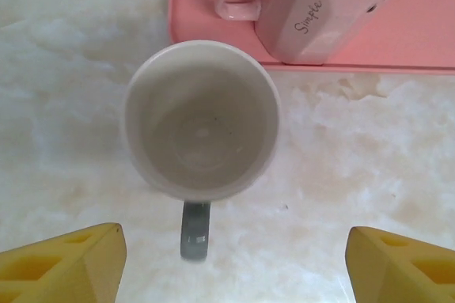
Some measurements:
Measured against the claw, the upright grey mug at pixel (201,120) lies left.
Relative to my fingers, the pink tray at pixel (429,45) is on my right.
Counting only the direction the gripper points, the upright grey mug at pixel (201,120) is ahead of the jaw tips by 0.157 metres.
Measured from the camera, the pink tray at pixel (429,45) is 0.287 metres away.
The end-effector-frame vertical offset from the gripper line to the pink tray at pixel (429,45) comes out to 0.014 metres up.
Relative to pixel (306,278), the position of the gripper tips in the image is higher.
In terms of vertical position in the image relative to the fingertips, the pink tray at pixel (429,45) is further up.
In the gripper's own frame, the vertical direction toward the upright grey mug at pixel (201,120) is down.
